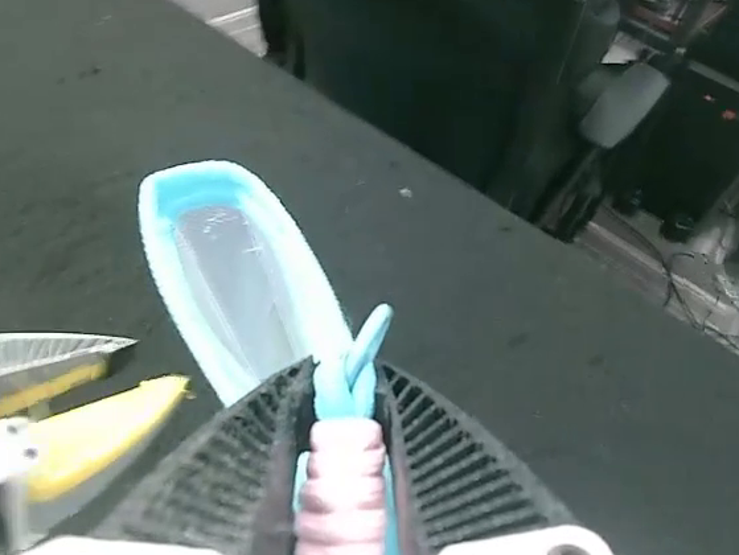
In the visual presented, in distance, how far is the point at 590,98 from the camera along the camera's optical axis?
34.53 inches

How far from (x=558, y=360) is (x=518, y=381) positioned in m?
0.04

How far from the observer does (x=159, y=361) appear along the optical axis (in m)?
0.36

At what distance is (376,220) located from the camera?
0.46 meters

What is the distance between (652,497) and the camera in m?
0.35

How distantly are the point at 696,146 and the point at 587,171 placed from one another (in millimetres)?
729

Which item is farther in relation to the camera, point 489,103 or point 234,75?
point 489,103

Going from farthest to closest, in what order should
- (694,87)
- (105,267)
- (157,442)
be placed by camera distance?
(694,87), (105,267), (157,442)

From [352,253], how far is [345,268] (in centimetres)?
1.6

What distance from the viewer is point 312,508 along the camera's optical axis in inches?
4.27

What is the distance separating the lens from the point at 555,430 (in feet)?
1.20

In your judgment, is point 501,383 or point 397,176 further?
point 397,176

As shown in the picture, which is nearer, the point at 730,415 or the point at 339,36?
the point at 730,415

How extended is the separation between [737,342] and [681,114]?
0.58 metres

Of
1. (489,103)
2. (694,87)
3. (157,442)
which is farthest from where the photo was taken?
(694,87)

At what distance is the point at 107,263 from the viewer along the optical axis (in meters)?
0.40

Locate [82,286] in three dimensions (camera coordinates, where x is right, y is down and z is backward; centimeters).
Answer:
(-17.8, 0.5, -38.3)

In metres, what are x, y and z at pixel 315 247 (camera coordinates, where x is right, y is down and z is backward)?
(-0.039, -0.021, -0.431)

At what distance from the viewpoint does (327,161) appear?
0.49 m

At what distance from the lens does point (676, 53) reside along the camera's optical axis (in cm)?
100.7

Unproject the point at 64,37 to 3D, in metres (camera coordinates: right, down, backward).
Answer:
(-0.269, -0.212, -0.542)

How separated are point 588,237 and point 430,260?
1.23 metres

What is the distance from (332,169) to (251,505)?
1.367 feet
